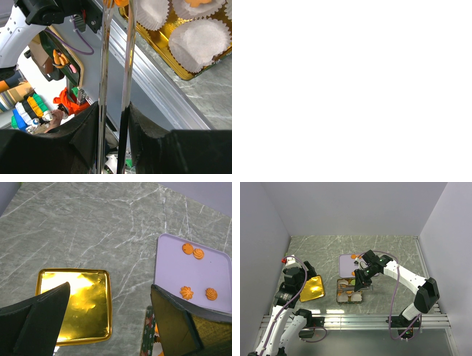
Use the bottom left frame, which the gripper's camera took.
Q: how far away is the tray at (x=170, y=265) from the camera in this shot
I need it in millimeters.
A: Close to 457 mm.
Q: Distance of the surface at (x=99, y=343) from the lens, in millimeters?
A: It's 340 mm away.
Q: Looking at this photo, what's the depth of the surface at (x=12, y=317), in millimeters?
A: It's about 67 mm away.
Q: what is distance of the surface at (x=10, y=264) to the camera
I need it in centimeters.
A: The depth is 34 cm.
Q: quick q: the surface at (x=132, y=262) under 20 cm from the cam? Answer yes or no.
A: No.
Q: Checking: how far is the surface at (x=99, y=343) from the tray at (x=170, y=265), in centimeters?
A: Around 31 cm.
